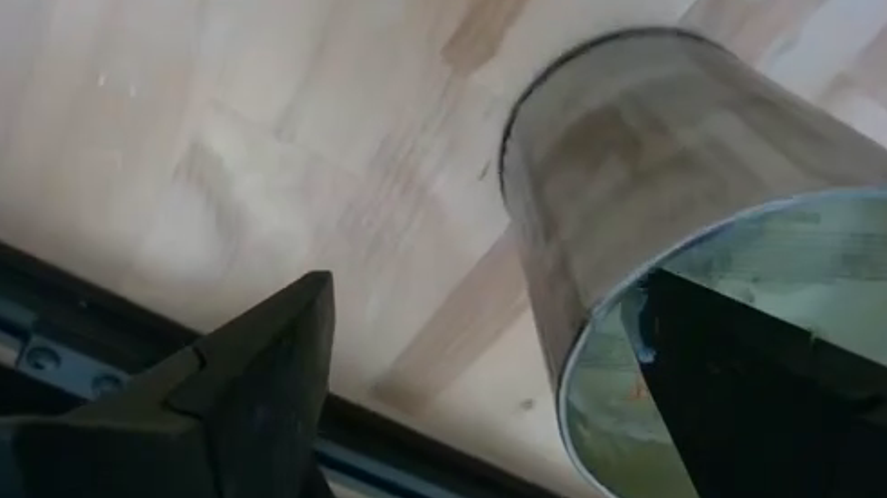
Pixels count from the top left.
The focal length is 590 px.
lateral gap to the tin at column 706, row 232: right: 3 centimetres
